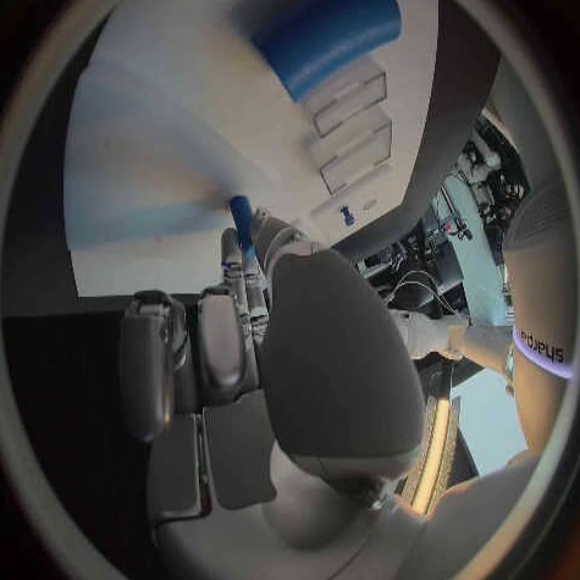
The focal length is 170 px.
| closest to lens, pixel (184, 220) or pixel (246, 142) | pixel (246, 142) |
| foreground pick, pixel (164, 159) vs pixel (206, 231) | pixel (164, 159) |
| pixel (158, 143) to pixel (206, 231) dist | 9 cm |
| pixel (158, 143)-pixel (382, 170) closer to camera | pixel (158, 143) |
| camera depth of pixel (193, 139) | 7 cm |
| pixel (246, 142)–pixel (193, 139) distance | 3 cm |
